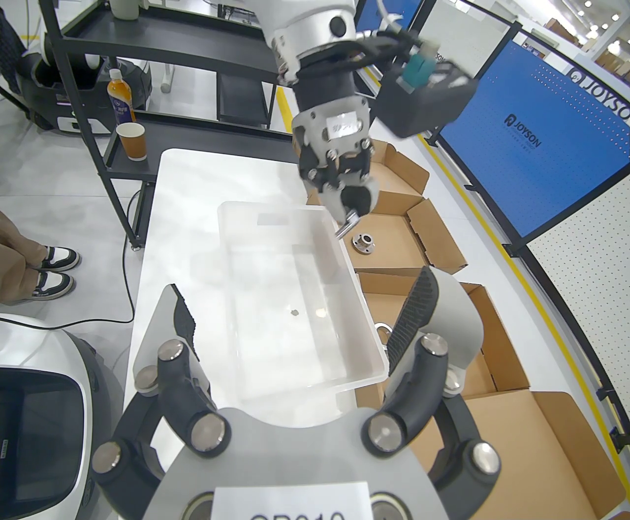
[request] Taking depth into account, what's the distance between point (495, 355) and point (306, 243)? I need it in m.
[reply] 0.42
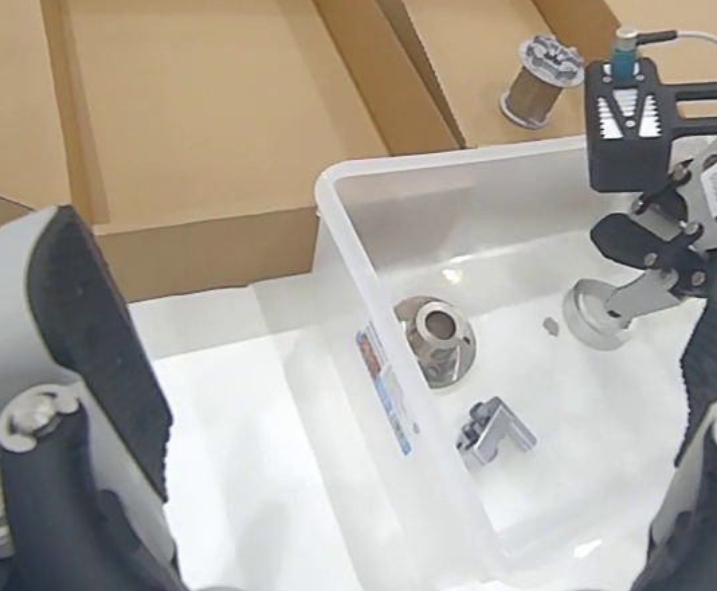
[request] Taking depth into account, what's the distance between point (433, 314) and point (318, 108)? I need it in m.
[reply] 0.19
